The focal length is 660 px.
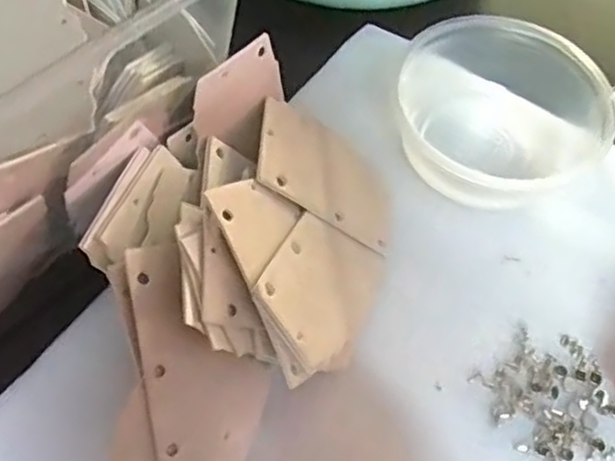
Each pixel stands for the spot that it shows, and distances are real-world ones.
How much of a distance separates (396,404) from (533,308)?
0.089m

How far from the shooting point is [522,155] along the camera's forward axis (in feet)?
1.242

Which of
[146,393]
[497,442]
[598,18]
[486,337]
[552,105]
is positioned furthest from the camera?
[598,18]

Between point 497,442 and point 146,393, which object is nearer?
point 146,393

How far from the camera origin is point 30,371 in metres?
0.293

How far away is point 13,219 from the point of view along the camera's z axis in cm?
25.3

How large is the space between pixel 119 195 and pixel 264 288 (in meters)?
0.072

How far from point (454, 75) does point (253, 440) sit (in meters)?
0.244

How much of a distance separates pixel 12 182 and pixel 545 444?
243 mm

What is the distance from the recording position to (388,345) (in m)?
0.308

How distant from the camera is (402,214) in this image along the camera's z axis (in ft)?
1.146

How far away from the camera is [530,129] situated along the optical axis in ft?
1.274

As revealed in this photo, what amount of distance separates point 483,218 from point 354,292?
98 millimetres

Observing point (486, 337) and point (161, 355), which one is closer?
point (161, 355)

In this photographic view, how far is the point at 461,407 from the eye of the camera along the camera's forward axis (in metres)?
0.296

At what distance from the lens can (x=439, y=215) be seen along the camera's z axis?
355 millimetres

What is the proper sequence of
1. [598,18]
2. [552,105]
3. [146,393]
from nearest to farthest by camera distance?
[146,393], [552,105], [598,18]

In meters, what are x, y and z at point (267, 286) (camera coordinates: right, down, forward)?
(-0.016, 0.022, 0.259)

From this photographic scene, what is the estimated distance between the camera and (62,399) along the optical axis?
0.285 metres

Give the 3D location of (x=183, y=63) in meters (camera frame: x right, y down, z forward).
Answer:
(-0.059, -0.079, 0.317)

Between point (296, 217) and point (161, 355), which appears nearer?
point (161, 355)

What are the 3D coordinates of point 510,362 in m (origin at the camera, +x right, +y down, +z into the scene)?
(0.095, 0.062, 0.310)

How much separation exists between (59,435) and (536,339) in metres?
0.219
